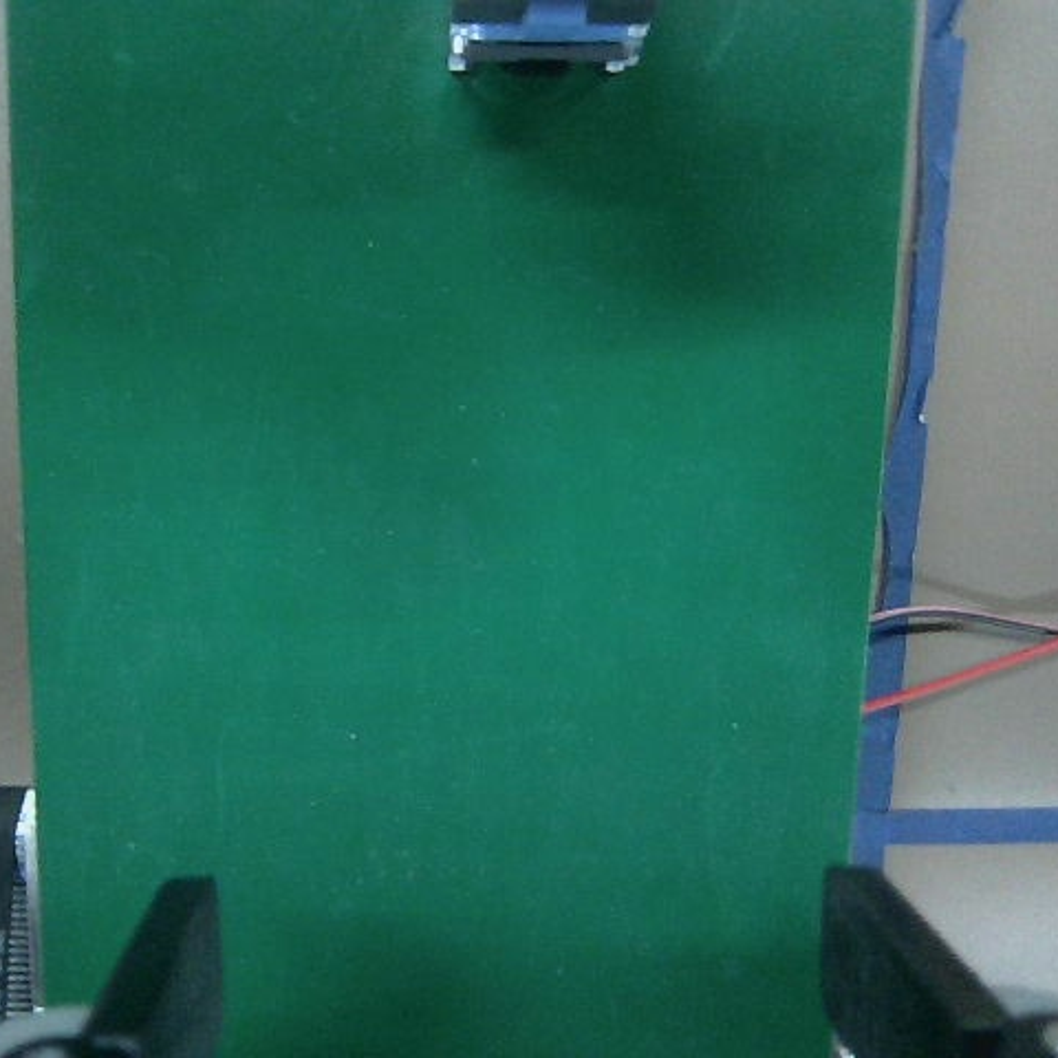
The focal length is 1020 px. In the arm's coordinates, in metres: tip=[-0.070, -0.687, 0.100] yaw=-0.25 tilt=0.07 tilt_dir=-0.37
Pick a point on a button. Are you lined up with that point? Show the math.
Button: pixel (545, 42)
Where the gripper would land: (495, 833)
Offset right in the picture ≈ 0.009 m
Offset up in the picture ≈ 0.133 m
Picture right, in the arm's axes = (cos(yaw), sin(yaw)) = (cos(-0.25), sin(-0.25)) = (0.969, -0.247)
Picture up, in the arm's axes = (-sin(yaw), cos(yaw)) = (0.247, 0.969)
Move = offset right · picture right + offset up · picture up = 0.009 · (0.969, -0.247) + 0.133 · (0.247, 0.969) = (0.042, 0.127) m
New position = tip + move = (-0.070, -0.687) + (0.042, 0.127) = (-0.028, -0.560) m
Length of the move = √(0.042² + 0.127²) = 0.134 m
Lined up (within 0.02 m)? 0.134 ≥ 0.02, so no
